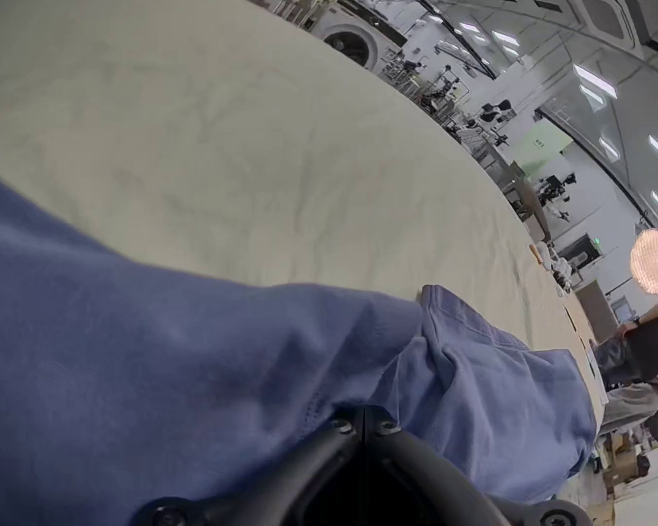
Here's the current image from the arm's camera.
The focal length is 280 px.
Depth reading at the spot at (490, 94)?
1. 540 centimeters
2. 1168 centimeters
1.

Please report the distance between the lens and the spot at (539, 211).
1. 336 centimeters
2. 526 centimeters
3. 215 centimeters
3.

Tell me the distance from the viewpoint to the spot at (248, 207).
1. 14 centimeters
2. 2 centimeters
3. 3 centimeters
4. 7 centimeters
1.

